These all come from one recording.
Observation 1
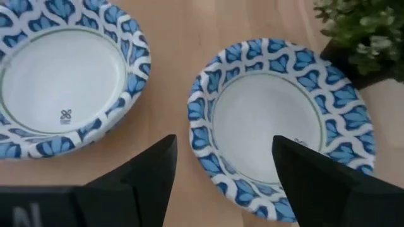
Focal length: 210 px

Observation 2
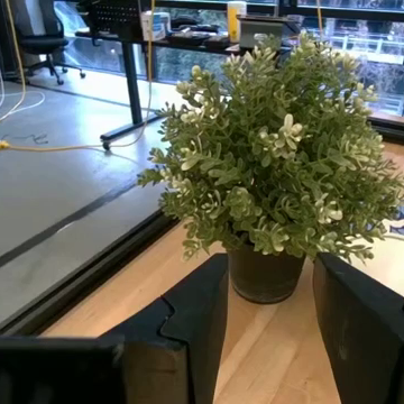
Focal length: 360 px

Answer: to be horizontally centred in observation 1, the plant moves left.
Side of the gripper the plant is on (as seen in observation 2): right
